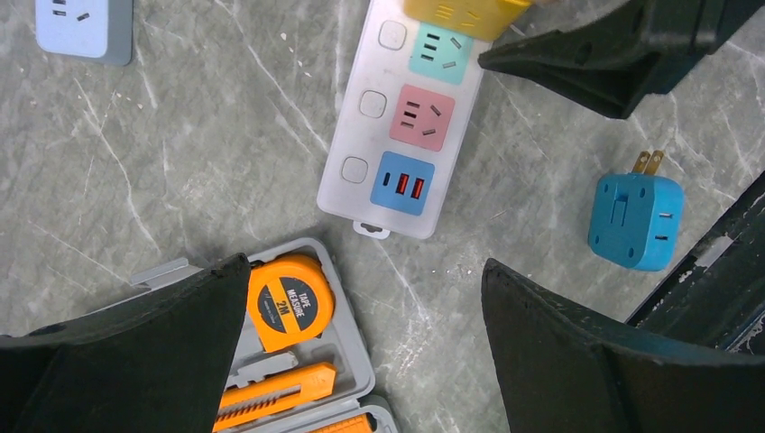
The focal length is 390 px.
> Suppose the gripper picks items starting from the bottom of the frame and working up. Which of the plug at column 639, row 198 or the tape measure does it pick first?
the tape measure
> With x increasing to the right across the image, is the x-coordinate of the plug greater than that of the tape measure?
yes
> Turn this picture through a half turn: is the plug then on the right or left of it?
left
